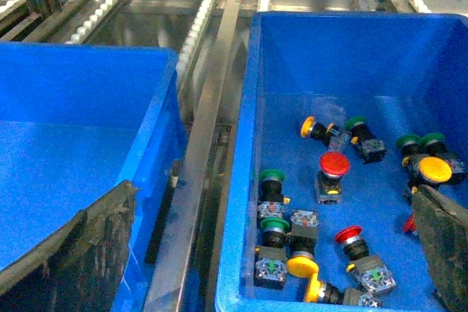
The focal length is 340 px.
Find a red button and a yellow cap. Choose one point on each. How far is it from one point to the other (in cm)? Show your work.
Red button: at (334, 162), depth ≈ 47.6 cm
Yellow cap: at (435, 169), depth ≈ 46.7 cm
Gap across the image ≈ 14.0 cm
Depth gap = 47.6 - 46.7 = 0.9 cm
Total distance = sqrt(gap across the image^2 + depth gap^2) = sqrt(14.0^2 + 0.9^2) = 14.0 cm
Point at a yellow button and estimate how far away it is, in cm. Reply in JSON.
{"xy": [312, 289], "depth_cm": 36.6}
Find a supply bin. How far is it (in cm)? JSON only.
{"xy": [420, 73], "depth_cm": 63.4}
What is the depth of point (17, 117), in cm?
60.6
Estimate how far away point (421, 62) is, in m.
0.621
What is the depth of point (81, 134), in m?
0.590
